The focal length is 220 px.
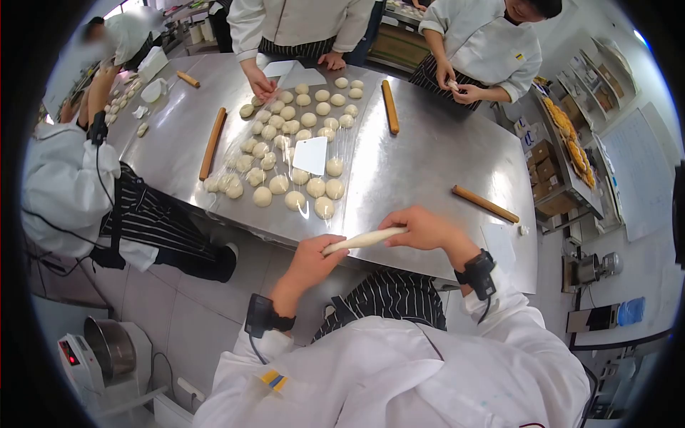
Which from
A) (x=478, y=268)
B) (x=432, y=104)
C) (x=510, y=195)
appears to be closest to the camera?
(x=478, y=268)

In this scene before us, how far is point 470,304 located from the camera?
1.030ft

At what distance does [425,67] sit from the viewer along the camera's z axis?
819 mm

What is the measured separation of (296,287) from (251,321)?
0.315 feet

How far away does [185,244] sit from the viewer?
62.3 centimetres

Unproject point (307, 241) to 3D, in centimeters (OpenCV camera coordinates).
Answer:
(-8.3, 4.7, 36.6)

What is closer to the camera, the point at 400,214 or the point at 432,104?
the point at 400,214

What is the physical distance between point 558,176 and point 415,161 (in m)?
1.625

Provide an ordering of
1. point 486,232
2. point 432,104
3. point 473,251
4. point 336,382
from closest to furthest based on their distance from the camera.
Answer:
point 336,382 < point 473,251 < point 486,232 < point 432,104

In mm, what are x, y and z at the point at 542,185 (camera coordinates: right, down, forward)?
(1637, -251, 1409)

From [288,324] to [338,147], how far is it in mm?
486

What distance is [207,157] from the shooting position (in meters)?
0.528

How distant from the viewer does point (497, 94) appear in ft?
2.165

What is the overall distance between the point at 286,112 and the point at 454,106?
0.721 metres

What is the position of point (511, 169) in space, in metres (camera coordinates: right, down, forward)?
(0.694, -0.201, 0.790)

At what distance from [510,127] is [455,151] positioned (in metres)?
1.985

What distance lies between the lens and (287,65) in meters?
0.726

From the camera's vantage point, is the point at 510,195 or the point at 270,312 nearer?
the point at 270,312

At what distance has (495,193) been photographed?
0.720m

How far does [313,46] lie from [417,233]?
913mm

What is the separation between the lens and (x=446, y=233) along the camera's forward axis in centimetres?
34.0

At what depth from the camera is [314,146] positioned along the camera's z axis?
1.946 feet

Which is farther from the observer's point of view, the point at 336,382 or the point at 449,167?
the point at 449,167
